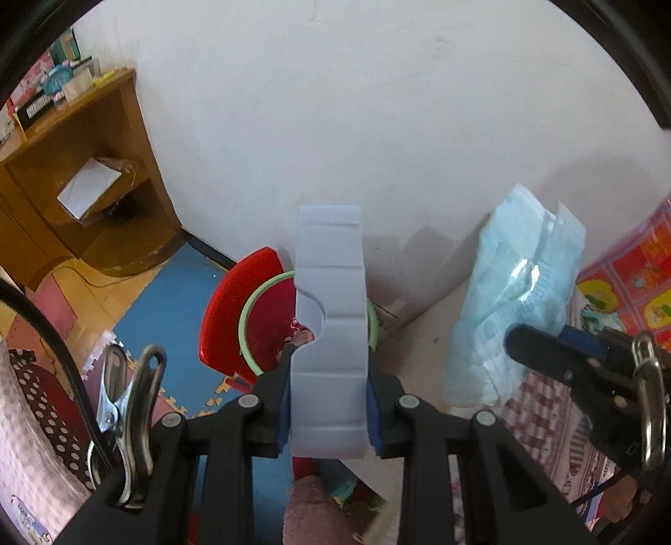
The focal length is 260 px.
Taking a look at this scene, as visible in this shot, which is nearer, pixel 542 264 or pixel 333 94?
pixel 542 264

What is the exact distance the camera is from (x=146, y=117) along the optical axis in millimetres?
457

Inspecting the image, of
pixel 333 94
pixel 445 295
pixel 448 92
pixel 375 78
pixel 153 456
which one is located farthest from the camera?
pixel 445 295

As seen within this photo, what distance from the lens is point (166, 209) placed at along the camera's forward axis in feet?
2.629

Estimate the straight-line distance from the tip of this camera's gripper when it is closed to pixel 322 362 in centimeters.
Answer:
3.7

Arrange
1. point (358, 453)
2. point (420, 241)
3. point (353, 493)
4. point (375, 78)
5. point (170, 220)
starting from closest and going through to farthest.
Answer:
point (358, 453) → point (375, 78) → point (420, 241) → point (353, 493) → point (170, 220)

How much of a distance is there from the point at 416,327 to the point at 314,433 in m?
0.465

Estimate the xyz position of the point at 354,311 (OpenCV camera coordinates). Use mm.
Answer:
(11, 10, 100)

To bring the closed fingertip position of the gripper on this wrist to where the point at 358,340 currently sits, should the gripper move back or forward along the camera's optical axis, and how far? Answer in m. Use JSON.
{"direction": "back", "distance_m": 0.034}

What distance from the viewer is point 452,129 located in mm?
236

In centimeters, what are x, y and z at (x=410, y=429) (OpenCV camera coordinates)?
(2.7, 4.5, 6.9)

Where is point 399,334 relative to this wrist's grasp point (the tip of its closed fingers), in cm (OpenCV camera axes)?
(18.3, 8.2, 46.9)

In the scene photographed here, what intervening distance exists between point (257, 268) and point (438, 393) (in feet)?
1.350

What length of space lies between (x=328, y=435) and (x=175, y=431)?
5.7cm

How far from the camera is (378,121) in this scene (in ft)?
0.913

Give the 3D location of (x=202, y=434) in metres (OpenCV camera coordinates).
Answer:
(-0.039, 0.047, 0.066)

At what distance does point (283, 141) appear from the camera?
1.244 ft

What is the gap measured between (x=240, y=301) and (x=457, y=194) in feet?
1.452

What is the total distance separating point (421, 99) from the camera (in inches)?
8.84

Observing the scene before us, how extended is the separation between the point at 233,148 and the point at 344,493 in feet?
3.575

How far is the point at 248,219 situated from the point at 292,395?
613 millimetres

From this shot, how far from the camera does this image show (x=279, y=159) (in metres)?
0.418

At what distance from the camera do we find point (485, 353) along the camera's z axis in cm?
10.3

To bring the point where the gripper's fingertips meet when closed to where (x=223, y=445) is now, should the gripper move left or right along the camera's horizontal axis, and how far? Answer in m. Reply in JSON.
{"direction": "left", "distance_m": 0.028}

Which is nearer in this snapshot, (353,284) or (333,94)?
(353,284)

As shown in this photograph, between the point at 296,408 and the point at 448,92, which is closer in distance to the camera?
the point at 296,408

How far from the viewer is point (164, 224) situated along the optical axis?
920mm
